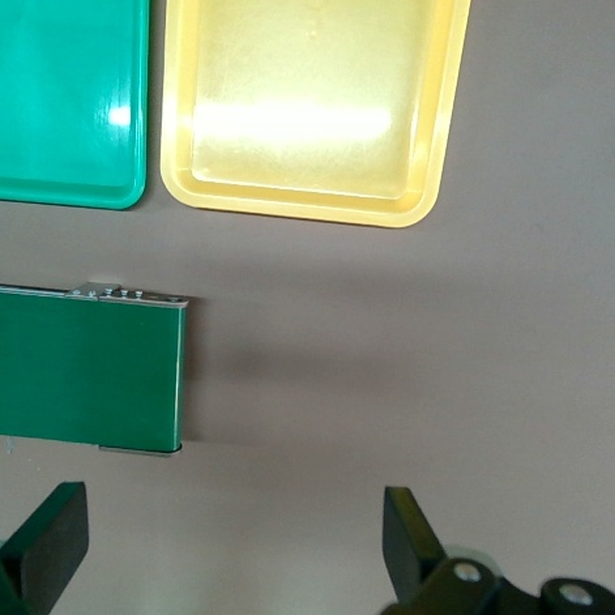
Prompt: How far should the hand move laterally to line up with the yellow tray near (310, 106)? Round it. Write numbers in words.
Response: right by five centimetres

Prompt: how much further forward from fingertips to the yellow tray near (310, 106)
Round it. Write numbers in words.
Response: thirty-five centimetres

